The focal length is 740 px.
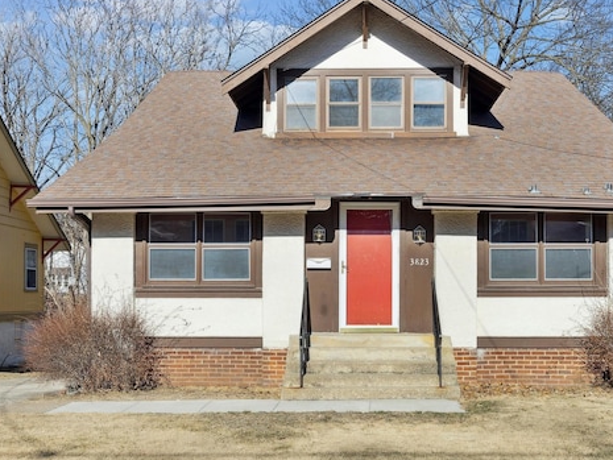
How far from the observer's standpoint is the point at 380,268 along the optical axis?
41.3 ft

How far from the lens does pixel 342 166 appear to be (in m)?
13.0

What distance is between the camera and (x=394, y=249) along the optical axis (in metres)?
12.6

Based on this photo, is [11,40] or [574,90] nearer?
[574,90]

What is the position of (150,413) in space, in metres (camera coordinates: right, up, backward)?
(-2.06, -2.43, -9.88)

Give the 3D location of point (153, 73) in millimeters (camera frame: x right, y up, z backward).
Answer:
(-6255, 6433, -30959)

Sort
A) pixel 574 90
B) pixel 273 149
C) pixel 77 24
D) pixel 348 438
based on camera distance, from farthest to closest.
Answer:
pixel 77 24 → pixel 574 90 → pixel 273 149 → pixel 348 438

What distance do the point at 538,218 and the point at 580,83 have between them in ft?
59.9

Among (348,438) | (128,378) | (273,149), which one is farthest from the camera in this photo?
(273,149)

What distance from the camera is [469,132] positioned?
564 inches

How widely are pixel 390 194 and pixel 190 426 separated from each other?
504 cm

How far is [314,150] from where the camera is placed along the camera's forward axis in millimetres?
13706

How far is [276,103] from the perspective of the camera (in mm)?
14284

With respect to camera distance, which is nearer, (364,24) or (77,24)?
(364,24)

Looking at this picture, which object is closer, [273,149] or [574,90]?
[273,149]

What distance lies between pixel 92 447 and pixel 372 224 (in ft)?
20.8

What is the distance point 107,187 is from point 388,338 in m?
5.32

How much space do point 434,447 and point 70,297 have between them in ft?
23.9

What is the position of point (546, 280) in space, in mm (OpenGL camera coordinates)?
(4037, -842, -12202)

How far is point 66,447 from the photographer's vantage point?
314 inches

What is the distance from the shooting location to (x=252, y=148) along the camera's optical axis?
13999 millimetres

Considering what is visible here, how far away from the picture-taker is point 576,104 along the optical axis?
621 inches

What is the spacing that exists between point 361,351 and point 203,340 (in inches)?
107
